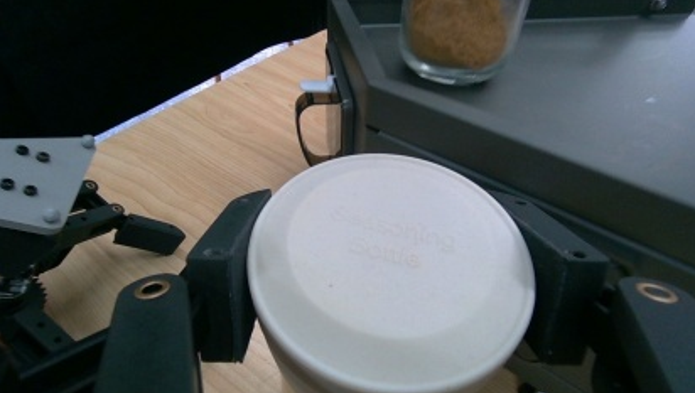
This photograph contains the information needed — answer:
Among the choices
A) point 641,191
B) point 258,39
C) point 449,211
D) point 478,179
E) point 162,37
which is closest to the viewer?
point 449,211

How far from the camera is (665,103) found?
0.595 ft

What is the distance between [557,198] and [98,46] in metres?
1.129

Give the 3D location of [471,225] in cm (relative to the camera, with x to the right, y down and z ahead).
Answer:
(2.7, 0.6, 8.1)

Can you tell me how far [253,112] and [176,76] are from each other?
91.6cm

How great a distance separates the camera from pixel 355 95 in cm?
16.8

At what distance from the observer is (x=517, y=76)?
19.5 centimetres

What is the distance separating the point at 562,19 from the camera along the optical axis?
25.5cm

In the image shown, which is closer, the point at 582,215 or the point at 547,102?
the point at 582,215

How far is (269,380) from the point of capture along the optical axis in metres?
0.197

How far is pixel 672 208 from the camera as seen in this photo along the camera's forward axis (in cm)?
10.3

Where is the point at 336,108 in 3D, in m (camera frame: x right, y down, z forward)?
(-0.006, -0.046, 0.192)

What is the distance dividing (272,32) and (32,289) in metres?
1.378

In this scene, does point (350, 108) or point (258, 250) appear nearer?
point (258, 250)

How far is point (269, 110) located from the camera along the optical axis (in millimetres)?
379

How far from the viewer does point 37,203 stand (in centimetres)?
13.0

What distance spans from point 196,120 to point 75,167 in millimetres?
225

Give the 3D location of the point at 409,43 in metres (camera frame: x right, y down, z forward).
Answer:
(0.029, -0.073, 0.175)

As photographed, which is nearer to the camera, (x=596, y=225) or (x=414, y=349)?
(x=414, y=349)

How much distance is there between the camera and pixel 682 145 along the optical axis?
15.7 centimetres

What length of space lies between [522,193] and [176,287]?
112 millimetres

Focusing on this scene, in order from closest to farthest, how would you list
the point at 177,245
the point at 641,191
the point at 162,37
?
the point at 641,191 → the point at 177,245 → the point at 162,37

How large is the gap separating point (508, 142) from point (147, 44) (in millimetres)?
1161
